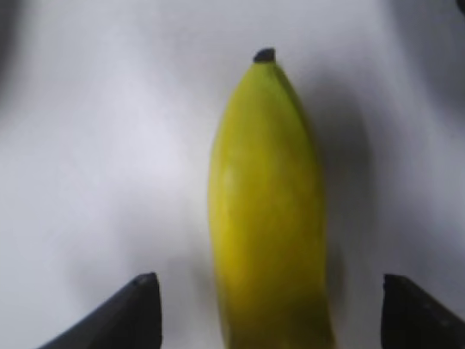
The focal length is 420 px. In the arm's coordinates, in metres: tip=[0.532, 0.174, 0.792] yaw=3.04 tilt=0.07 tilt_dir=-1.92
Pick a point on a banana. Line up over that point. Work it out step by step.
Banana: pixel (266, 223)
Spot straight below the gripper: (272, 308)
Gap right in the picture: about -0.002 m
Gap up in the picture: about 0.026 m
Picture right, in the arm's axes = (cos(yaw), sin(yaw)) = (cos(3.04), sin(3.04)) = (-0.995, 0.101)
Picture up, in the arm's axes = (-sin(yaw), cos(yaw)) = (-0.101, -0.995)
Move = gap right * picture right + gap up * picture up = -0.002 * (-0.995, 0.101) + 0.026 * (-0.101, -0.995) = (-0.001, -0.026) m
Target = tip + move = (0.532, 0.174) + (-0.001, -0.026) = (0.531, 0.148) m
Distance to move = sqrt((-0.001)^2 + (-0.026)^2) = 0.026 m
Already lined up (within 0.02 m)? 0.026 >= 0.02, so no
